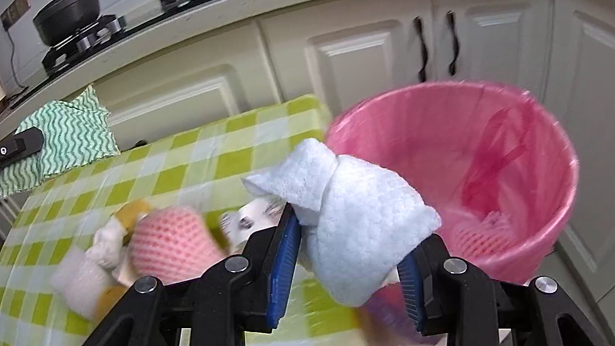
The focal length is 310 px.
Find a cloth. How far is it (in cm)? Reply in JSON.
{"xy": [362, 217], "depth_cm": 9.1}
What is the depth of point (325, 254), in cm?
9.2
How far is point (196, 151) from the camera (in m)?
0.456
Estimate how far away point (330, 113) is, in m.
0.545
